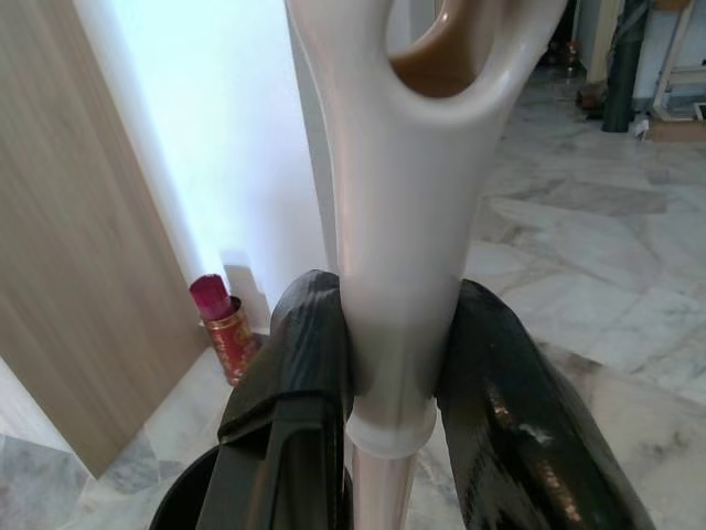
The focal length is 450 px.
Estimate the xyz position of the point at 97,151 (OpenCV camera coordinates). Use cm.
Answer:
(-53.2, -23.2, 92.3)

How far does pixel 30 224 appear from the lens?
32.32 inches

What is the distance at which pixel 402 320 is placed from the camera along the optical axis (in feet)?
0.244

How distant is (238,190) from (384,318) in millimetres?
948

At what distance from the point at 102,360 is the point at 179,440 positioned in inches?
9.93

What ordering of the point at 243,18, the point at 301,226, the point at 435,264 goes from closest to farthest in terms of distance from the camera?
the point at 435,264, the point at 243,18, the point at 301,226

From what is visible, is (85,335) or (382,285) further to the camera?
(85,335)

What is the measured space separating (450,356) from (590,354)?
3.888 feet

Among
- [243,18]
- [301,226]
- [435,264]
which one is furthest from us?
[301,226]

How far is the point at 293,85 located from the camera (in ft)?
2.654

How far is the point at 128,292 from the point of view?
39.99 inches

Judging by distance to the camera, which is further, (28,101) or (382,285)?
(28,101)

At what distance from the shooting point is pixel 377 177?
6.1cm

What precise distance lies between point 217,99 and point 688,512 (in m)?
1.143

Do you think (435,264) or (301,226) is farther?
(301,226)

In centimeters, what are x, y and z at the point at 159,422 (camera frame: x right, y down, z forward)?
(-47.8, 38.1, 109.0)

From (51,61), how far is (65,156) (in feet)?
0.560

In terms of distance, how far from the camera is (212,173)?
96.9 centimetres

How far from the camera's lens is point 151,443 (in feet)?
3.402

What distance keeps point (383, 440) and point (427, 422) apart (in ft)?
0.036

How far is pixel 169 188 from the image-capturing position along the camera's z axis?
1.035 meters

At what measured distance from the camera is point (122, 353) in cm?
101.4

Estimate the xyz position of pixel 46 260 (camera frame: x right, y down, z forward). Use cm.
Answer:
(-58.4, -0.9, 84.7)
